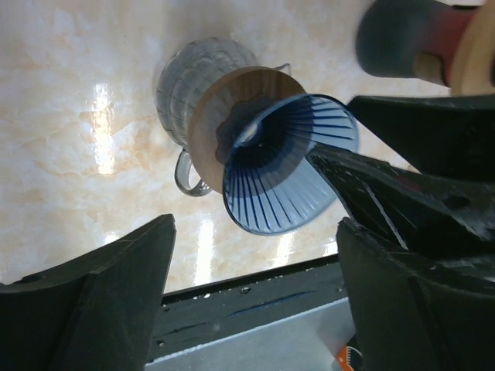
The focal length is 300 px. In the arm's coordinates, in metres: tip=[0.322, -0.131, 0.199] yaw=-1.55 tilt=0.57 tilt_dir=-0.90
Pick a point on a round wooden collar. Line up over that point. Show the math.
Round wooden collar: at (246, 85)
Where the gripper would land: (203, 162)
Offset right in the picture ≈ 0.034 m
Offset up in the picture ≈ 0.048 m
Picture right, in the arm's axes = (cos(yaw), sin(yaw)) = (cos(-1.55), sin(-1.55)) = (0.021, -1.000)
Picture up, in the arm's axes = (-sin(yaw), cos(yaw)) = (1.000, 0.021)
Move = offset right × picture right + offset up × picture up = 0.034 × (0.021, -1.000) + 0.048 × (1.000, 0.021) = (0.049, -0.033) m
Goal = tip + move = (0.322, -0.131) + (0.049, -0.033) = (0.371, -0.164) m
Distance to move = √(0.049² + (-0.033)²) = 0.059 m
Lined up already (within 0.02 m)? 0.059 ≥ 0.02, so no
